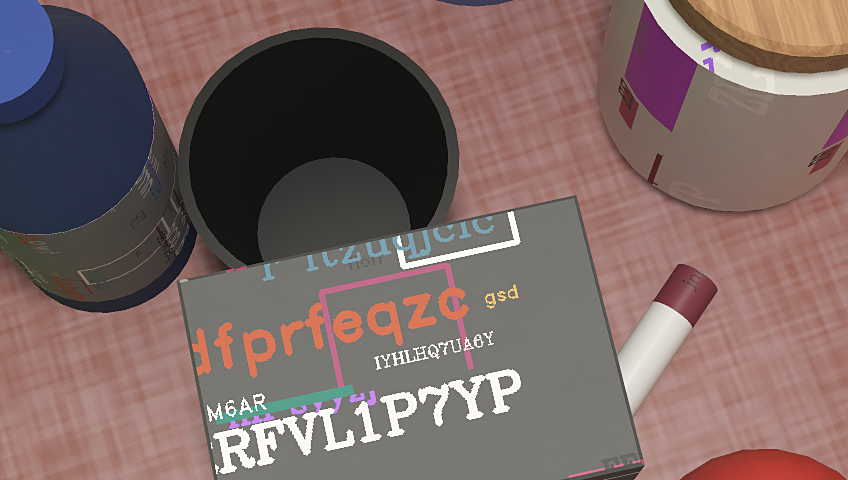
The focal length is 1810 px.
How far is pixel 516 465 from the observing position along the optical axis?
1.221 feet

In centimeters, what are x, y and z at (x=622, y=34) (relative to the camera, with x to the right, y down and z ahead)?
(5.4, -5.6, 49.5)

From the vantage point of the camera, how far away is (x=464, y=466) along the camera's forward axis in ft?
1.221

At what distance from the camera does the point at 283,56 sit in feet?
1.636

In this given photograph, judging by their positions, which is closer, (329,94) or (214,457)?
(214,457)

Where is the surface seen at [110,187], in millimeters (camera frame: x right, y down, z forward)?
(-79, -13, 454)

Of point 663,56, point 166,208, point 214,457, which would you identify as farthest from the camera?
point 166,208

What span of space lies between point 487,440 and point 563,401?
18mm

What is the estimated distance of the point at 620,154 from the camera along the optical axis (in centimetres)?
56.2

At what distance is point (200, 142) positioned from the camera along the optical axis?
0.493 m

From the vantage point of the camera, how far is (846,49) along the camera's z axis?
17.08 inches

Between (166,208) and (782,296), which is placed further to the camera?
(782,296)

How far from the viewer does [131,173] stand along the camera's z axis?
461mm

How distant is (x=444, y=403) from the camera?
0.376 m

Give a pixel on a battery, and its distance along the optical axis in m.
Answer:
[663, 331], 0.533 m

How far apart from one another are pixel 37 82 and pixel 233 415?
0.094m

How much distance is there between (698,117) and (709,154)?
0.024 metres
